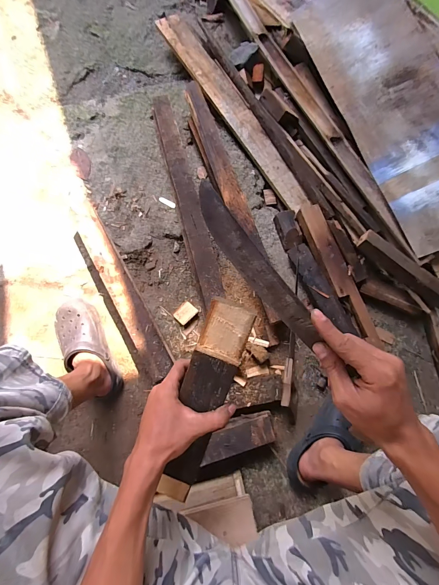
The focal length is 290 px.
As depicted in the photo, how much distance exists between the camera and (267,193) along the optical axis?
0.968 m

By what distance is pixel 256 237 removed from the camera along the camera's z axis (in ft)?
2.649

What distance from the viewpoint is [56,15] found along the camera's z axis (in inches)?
46.71

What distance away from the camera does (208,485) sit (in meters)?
0.686

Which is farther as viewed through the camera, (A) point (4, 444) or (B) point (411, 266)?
(B) point (411, 266)

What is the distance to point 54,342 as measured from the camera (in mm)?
849

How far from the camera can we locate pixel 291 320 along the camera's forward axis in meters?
0.311

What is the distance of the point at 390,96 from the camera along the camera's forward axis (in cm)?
87.6

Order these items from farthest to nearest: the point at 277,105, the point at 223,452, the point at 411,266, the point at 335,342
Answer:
the point at 277,105 > the point at 411,266 > the point at 223,452 > the point at 335,342

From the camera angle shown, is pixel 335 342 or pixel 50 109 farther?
pixel 50 109

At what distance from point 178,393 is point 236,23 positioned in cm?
144.4

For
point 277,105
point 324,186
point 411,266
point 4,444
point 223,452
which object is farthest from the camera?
point 277,105

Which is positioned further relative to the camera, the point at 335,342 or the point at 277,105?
the point at 277,105

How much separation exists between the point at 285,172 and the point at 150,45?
2.585 ft

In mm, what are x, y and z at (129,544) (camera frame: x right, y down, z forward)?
(-96, 268, 312)

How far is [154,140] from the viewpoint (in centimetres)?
101.6

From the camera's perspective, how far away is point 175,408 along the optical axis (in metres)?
0.364

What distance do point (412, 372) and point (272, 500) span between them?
50.2cm

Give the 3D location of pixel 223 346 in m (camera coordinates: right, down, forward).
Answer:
(0.005, 0.069, 0.372)

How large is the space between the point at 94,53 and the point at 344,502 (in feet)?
5.217

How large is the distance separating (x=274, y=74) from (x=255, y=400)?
112.5 centimetres

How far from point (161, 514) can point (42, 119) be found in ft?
4.088

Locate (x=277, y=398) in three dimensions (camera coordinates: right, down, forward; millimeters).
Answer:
(146, 268, 743)
